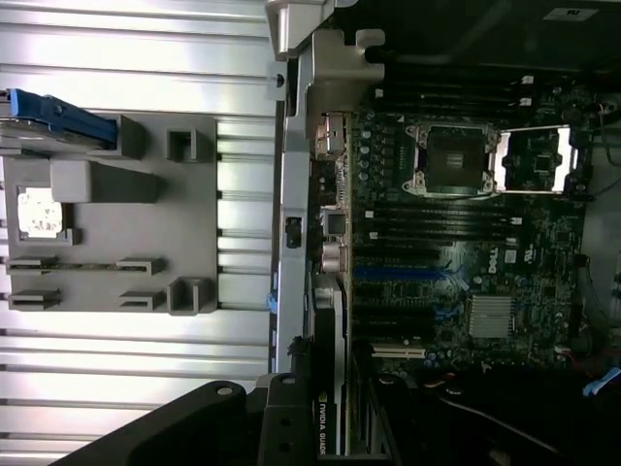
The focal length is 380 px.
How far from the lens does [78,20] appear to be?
0.39 meters

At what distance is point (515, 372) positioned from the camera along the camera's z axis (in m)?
0.41

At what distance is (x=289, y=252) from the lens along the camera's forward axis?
0.24 m

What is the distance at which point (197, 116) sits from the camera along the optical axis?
391mm

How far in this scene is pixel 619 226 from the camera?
0.41 m

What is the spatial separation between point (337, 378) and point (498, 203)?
1.060 ft

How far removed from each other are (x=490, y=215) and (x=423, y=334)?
14.2 centimetres

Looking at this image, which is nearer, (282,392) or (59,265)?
(282,392)

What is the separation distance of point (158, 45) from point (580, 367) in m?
0.56

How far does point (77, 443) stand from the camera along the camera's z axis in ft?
1.42

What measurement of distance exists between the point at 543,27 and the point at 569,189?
0.562 ft

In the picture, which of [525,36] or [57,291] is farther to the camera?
[57,291]

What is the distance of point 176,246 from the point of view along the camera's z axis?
1.327ft

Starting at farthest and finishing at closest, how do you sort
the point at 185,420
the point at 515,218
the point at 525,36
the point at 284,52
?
the point at 515,218, the point at 525,36, the point at 284,52, the point at 185,420

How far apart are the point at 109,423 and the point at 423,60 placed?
1.696 ft

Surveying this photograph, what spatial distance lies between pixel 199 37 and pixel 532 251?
0.41m

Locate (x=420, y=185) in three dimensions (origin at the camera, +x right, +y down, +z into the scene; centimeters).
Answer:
(11.1, -5.2, 38.3)

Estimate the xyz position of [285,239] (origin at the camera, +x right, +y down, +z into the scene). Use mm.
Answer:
(-15, 1, 240)

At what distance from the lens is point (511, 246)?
39.5 centimetres

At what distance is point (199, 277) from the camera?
1.337 ft

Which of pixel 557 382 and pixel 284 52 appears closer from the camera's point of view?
pixel 284 52

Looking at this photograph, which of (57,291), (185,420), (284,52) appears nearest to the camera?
(185,420)

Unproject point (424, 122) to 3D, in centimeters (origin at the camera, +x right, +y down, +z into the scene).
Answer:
(11.5, -11.5, 38.1)
